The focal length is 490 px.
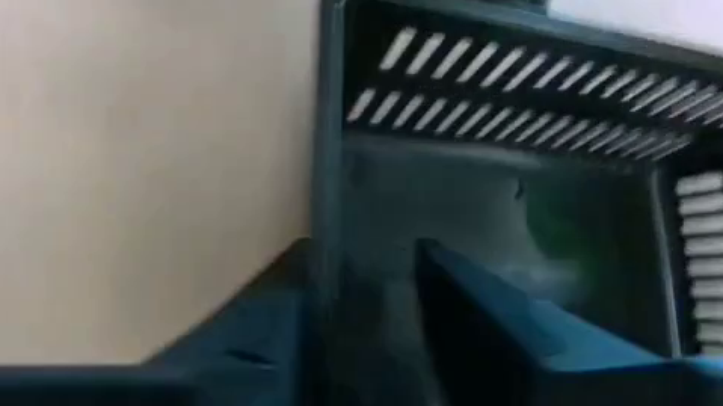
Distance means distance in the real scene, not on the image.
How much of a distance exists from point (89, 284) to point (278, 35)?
8.2 cm

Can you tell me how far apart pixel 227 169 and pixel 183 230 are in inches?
0.75

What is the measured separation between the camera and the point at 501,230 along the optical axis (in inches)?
5.84

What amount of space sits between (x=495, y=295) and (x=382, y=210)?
6.0 centimetres

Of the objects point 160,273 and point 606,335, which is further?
point 160,273

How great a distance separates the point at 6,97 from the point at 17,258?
0.04 m

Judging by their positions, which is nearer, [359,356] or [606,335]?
[606,335]

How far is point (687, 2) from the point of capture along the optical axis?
19.7cm

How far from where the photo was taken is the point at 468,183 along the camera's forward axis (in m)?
0.15

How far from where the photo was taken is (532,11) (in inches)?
3.99

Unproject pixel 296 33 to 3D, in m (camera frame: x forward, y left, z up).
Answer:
(0.140, 0.019, 0.049)

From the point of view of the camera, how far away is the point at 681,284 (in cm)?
16.6

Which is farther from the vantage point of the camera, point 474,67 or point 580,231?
point 580,231

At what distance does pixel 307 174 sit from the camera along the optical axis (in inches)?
5.25

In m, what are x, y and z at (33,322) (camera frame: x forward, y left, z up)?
(0.105, 0.072, -0.026)

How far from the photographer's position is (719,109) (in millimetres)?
136

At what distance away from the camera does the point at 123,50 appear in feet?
0.41

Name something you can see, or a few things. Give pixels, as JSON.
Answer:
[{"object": "wall there", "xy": [332, 215]}]
